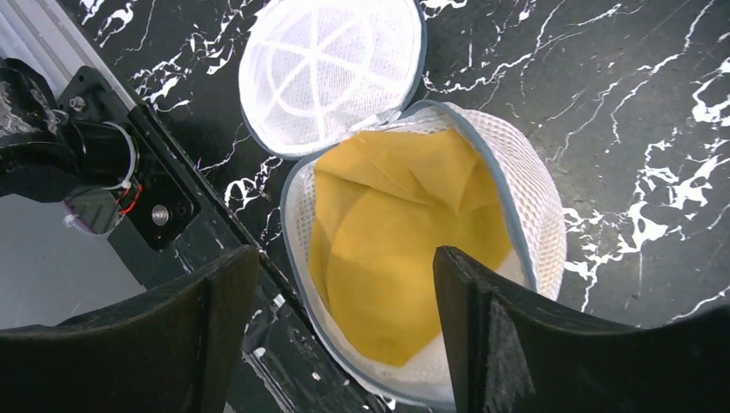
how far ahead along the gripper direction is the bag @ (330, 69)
18 cm.

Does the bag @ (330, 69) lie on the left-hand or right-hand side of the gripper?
Left.

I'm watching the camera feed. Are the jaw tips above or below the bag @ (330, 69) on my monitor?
Below.

